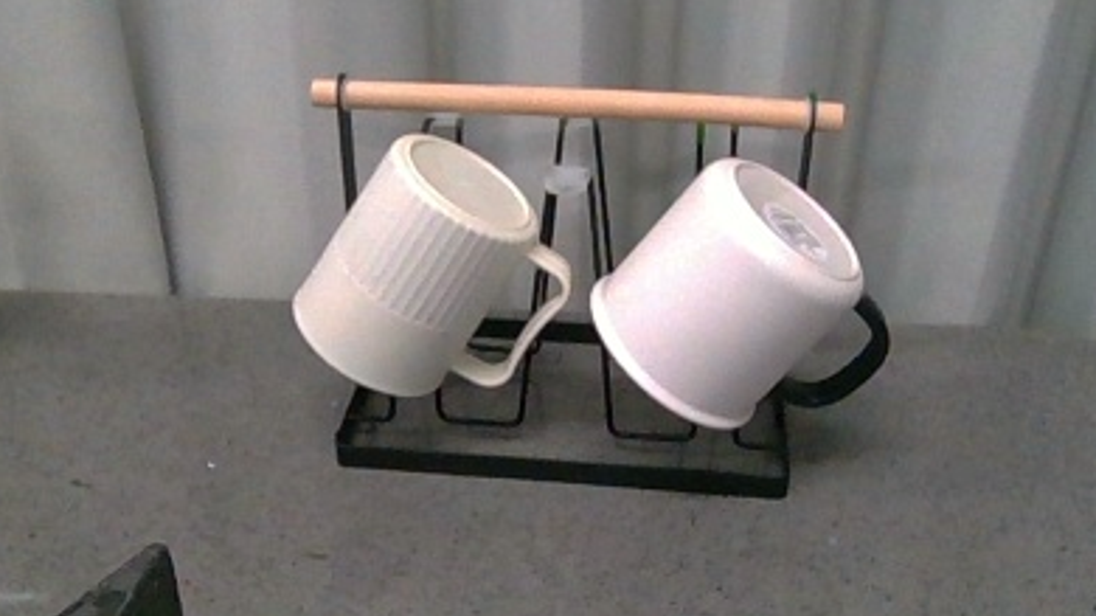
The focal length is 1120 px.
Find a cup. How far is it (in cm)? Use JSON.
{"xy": [434, 237], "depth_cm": 47.2}
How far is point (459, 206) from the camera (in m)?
0.483
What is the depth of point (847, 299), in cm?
46.3
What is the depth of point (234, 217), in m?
0.693
